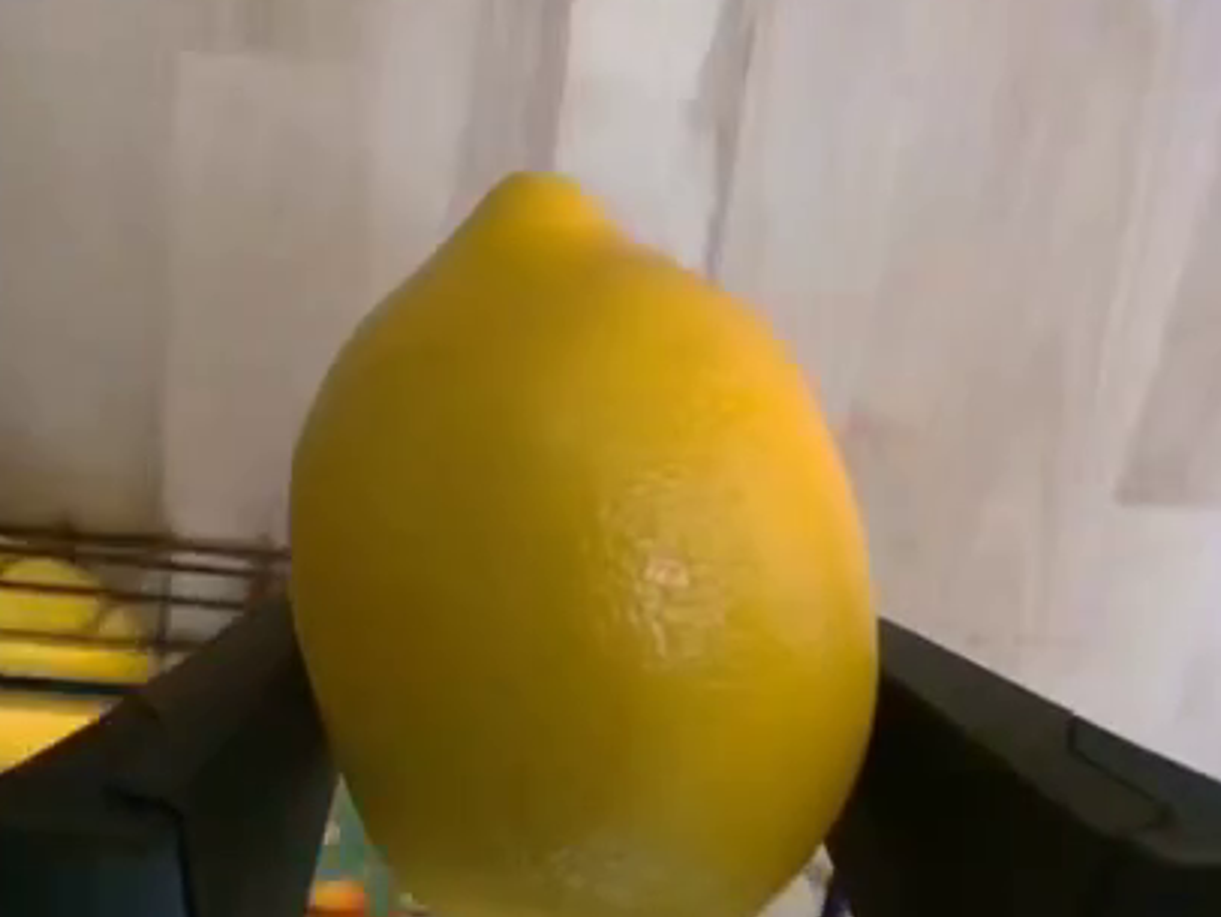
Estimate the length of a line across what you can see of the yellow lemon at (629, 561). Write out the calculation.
Real size ≈ 4.6 cm
Opposite edges: (289, 606), (865, 531)
Size in the image = √((865 - 289)² + (606 - 531)²) = 581 px
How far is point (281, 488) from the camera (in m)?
0.260
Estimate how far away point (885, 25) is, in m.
0.245
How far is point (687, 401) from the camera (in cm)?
7.0
